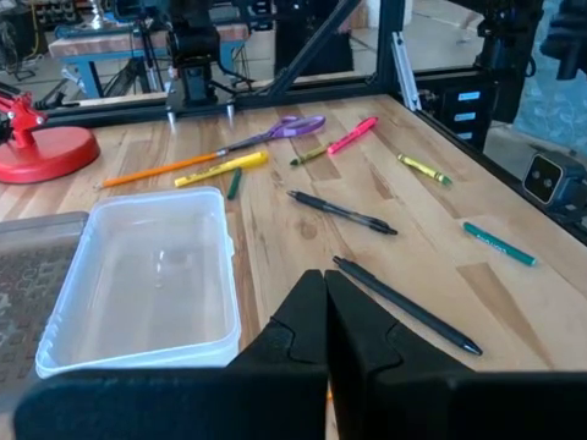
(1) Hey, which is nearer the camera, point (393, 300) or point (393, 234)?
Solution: point (393, 300)
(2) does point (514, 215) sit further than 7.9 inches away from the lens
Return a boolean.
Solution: true
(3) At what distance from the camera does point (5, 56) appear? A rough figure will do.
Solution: 147 inches
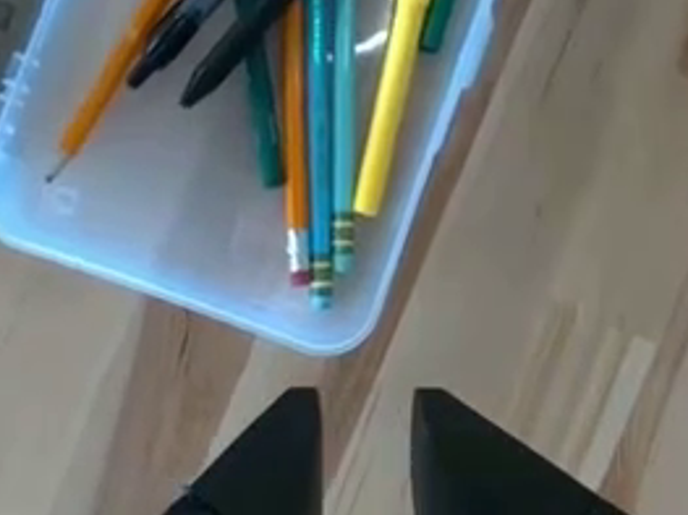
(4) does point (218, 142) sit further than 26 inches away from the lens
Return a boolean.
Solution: false
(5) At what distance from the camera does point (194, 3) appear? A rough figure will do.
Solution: 12 inches
